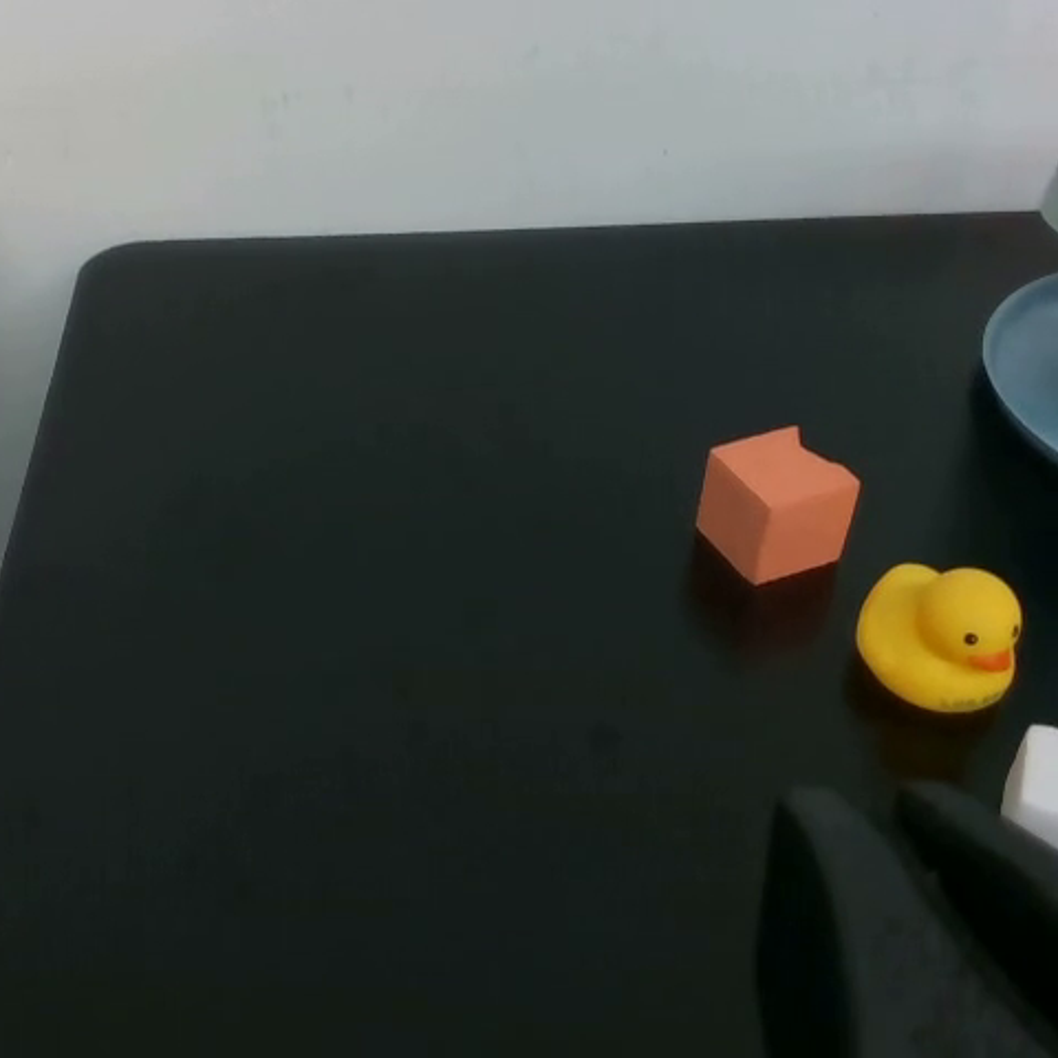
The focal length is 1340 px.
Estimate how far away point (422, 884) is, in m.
0.39
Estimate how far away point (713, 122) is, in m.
0.69
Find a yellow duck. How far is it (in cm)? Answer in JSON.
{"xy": [942, 635], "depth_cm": 43.3}
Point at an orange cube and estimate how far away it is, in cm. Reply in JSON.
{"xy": [776, 503], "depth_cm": 47.2}
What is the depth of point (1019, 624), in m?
0.43
